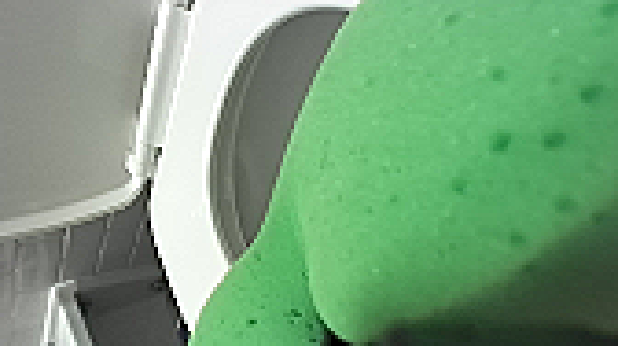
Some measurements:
At what distance from the camera does the surface at [182, 64] appear?
283 mm
Is the surface at [71, 141] less than 200 mm from the camera? (Y/N)
N
Find the distance between the surface at [207, 171] and the camera.
284 mm
Need depth of the surface at [145, 292] from the camera.
927 mm
Camera-to-surface at [163, 112] range?
303 mm
Where along the depth axis is the surface at [60, 215], counting from the camera?
313 mm
Tell me how far into the scene the surface at [218, 34] sits, measured from the camera.
253 mm
